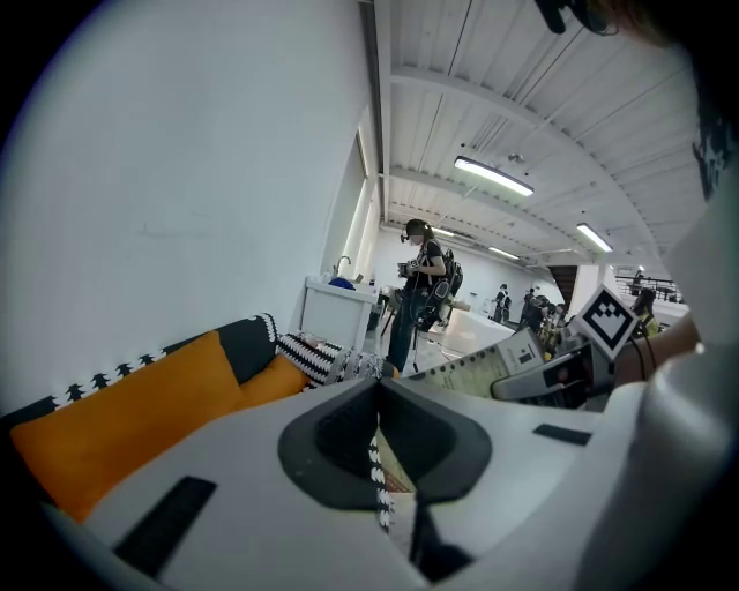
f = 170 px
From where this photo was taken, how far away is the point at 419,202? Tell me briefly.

Roughly 397 cm from the viewpoint.

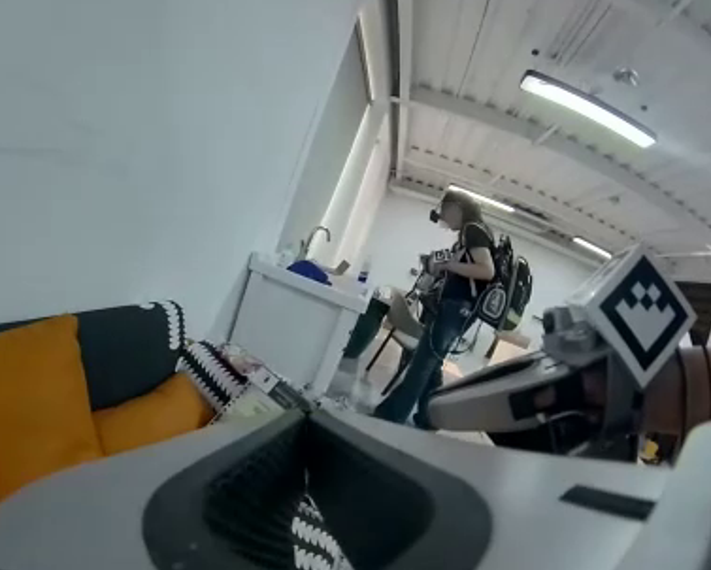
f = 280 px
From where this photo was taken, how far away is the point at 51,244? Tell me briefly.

Roughly 31 cm from the viewpoint.

